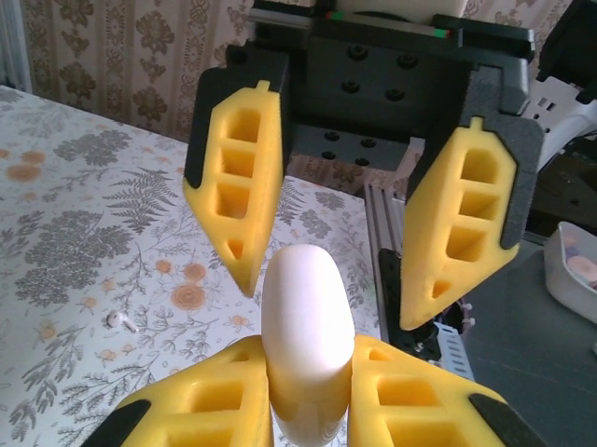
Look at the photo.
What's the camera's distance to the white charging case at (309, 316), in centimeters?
roughly 7.7 cm

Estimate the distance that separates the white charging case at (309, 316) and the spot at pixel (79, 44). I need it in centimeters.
roughly 79.5 cm

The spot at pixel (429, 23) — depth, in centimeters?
roughly 13.3 cm

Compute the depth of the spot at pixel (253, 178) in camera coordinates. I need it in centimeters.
roughly 11.2 cm

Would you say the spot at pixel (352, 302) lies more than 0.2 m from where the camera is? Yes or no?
yes

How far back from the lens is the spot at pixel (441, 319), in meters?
roughly 0.553 m

